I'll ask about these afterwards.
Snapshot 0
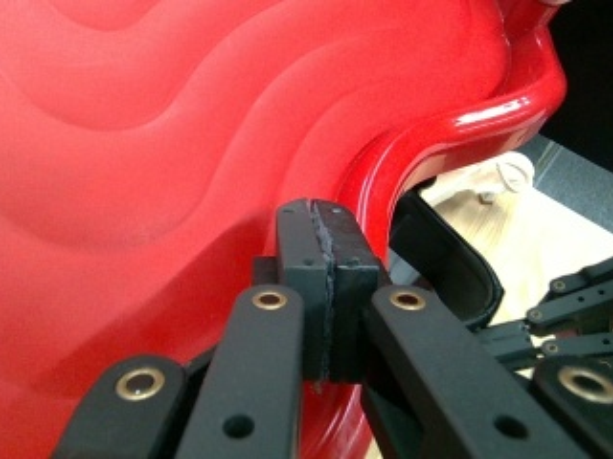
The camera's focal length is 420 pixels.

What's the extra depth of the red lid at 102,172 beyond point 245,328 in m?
0.05 meters.
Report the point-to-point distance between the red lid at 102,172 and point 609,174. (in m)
1.78 meters.
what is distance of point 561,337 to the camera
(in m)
0.26 meters.
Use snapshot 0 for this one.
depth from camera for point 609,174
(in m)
1.51 meters.
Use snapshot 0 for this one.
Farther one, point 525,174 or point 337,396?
Point 525,174.
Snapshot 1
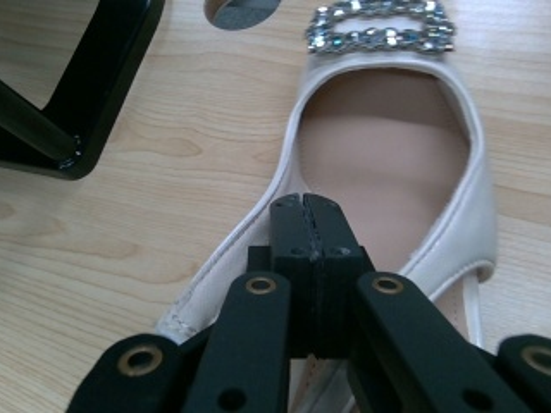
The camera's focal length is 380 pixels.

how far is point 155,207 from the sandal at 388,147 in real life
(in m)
0.12 meters.
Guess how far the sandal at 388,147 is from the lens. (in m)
0.17 meters.
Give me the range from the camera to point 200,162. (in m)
0.19 meters.
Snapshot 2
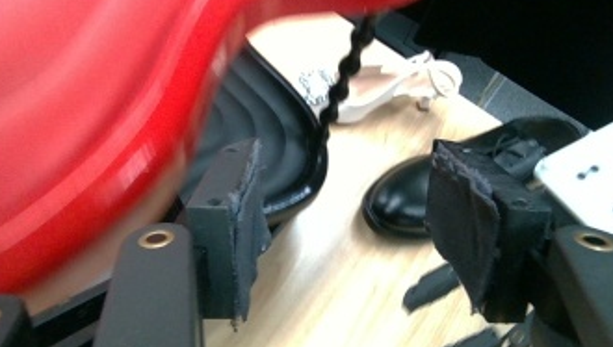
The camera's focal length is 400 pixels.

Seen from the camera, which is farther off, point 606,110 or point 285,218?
Point 606,110.
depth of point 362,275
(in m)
0.42 meters.
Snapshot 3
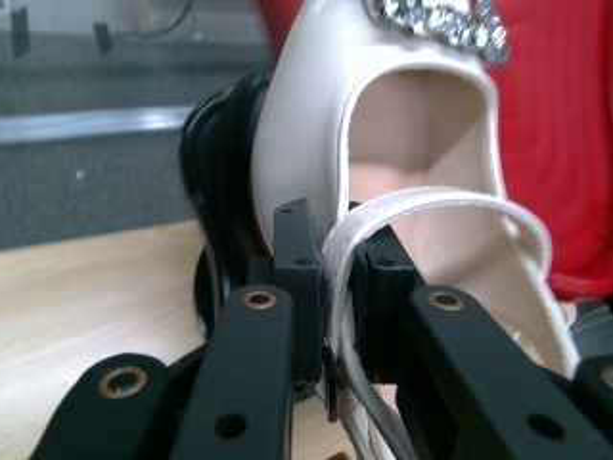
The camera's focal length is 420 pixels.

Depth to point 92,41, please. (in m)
1.41 meters.
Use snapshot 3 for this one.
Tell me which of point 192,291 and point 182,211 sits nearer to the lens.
Point 192,291.
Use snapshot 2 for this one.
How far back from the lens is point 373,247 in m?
0.44 meters.
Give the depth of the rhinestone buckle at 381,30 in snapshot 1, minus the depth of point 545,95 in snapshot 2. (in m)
-1.23 meters.
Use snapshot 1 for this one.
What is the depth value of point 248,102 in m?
0.20 meters.
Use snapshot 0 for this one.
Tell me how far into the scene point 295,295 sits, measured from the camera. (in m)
0.07 meters.
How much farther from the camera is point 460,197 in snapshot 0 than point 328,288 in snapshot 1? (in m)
0.48 meters.
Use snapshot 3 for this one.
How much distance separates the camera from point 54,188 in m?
1.15 meters.
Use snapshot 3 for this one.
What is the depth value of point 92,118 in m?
1.28 meters.
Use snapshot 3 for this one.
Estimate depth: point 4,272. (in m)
0.45 meters.
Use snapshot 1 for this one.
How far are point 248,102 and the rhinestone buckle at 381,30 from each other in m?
0.07 meters.
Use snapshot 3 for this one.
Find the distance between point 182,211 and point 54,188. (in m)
0.36 meters.
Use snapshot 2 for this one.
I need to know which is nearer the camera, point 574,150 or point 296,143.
Point 574,150.
